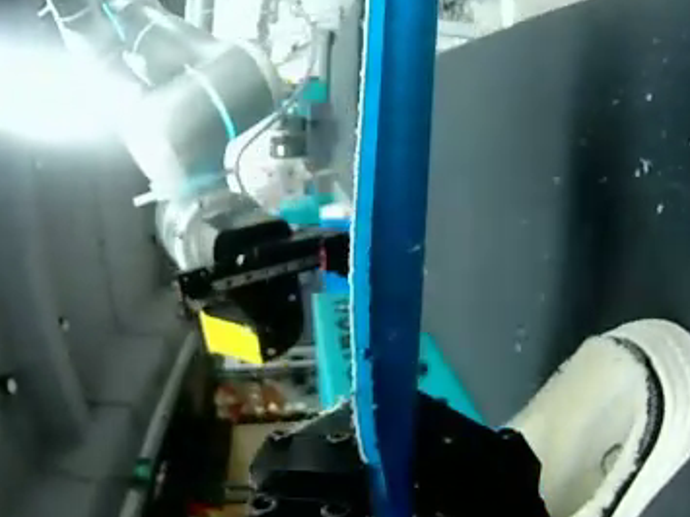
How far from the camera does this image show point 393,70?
0.064 meters

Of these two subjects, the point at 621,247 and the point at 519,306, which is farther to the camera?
the point at 519,306

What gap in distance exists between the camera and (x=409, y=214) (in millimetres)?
70

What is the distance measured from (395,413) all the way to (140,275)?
18.920 feet

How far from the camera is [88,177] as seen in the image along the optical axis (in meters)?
3.734

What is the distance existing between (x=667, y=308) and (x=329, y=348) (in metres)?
0.447

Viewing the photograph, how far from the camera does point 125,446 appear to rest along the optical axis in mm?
2942

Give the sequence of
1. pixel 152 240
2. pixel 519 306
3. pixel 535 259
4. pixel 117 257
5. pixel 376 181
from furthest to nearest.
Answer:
pixel 152 240 > pixel 117 257 > pixel 519 306 > pixel 535 259 > pixel 376 181

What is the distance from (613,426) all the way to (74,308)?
419.9 cm

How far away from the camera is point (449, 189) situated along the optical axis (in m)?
0.468

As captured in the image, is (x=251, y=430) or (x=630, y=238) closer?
(x=630, y=238)

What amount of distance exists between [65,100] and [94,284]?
7.503 feet

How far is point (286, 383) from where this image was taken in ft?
13.257

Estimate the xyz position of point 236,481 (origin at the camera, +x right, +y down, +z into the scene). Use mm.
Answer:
(-1116, 2139, 3479)

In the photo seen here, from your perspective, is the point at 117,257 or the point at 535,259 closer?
the point at 535,259

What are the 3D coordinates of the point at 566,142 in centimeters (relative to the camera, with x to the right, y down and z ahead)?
(14.6, -7.8, 23.7)

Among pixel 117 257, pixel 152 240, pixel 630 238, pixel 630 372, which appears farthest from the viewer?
pixel 152 240

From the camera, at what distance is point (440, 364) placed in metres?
0.507

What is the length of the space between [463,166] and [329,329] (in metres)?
0.315

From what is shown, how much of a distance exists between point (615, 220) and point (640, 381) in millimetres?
106

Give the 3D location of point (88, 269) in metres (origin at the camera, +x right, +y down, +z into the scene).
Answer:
(-2.682, 0.115, 3.667)

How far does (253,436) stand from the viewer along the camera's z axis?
3.992 metres

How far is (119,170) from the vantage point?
4532mm
